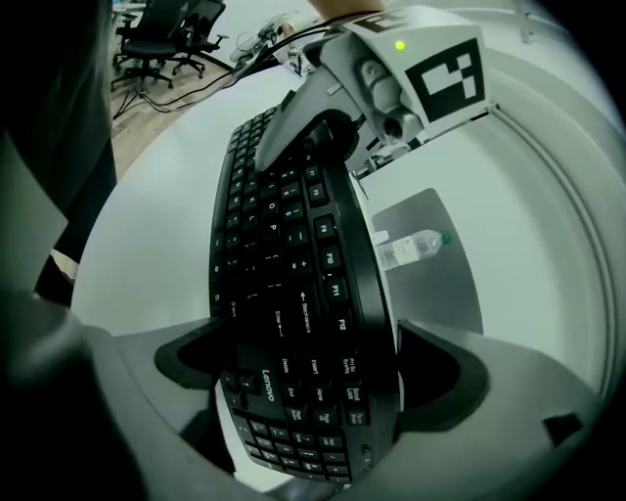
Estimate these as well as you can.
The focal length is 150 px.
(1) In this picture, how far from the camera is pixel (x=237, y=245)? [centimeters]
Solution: 11.9 cm
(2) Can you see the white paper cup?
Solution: no
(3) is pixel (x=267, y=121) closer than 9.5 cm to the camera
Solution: no
